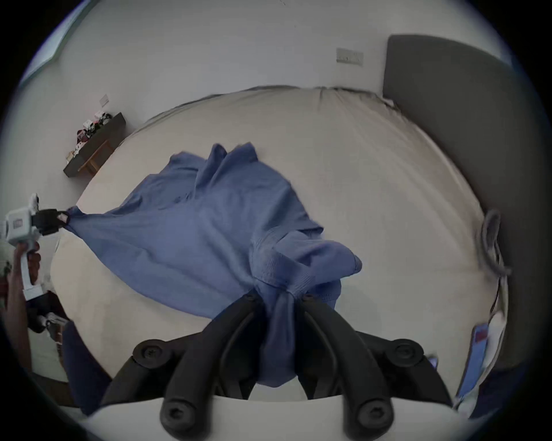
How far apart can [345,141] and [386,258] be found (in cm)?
33.7

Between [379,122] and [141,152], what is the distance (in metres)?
1.031

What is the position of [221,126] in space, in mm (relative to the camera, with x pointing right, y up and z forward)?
(-208, 359, 534)

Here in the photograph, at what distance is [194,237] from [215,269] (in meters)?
0.078

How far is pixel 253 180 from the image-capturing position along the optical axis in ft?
1.042

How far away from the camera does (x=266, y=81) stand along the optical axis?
83.9 cm

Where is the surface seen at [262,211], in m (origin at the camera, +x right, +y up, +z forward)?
(-0.021, 0.016, 0.269)

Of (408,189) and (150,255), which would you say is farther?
(408,189)

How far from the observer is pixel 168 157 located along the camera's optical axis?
1.514ft

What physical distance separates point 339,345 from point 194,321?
0.720 feet

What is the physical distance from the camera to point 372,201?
0.275 meters

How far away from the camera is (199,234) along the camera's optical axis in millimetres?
263

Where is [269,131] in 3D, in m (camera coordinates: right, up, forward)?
(-0.020, 0.281, 0.461)

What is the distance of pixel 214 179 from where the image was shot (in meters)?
0.324

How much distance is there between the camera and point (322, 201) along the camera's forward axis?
287 millimetres

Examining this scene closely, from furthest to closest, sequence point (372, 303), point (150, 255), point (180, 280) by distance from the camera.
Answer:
point (150, 255)
point (180, 280)
point (372, 303)

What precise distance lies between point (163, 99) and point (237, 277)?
1.549 metres

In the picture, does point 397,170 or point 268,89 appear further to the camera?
point 268,89

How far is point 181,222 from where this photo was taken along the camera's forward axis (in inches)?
11.18

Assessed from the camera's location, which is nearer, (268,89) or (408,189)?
(408,189)

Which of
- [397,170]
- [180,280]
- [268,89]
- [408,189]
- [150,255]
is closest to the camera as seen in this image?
[180,280]

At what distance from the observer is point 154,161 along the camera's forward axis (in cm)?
46.8

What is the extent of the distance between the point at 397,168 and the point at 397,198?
0.111 m
